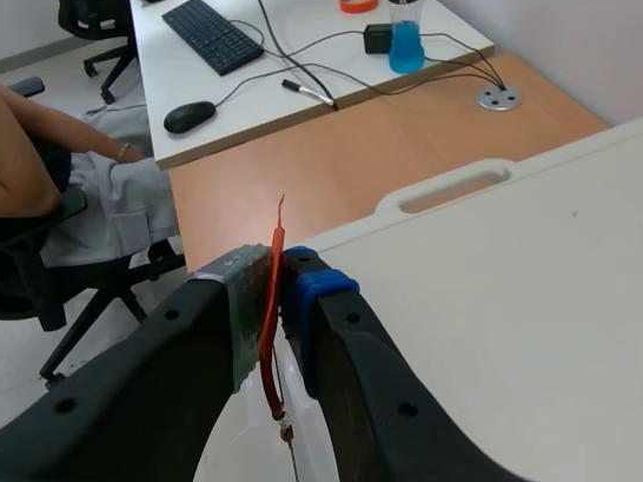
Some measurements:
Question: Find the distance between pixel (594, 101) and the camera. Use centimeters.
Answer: 73.9 centimeters.

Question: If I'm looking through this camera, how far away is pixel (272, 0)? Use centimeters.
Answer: 117.0 centimeters.

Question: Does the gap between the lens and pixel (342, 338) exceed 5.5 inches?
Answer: No.

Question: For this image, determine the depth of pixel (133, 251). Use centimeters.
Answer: 106.7 centimeters.

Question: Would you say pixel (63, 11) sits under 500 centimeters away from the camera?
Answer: Yes.

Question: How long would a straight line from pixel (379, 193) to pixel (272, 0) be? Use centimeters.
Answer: 74.0 centimeters.

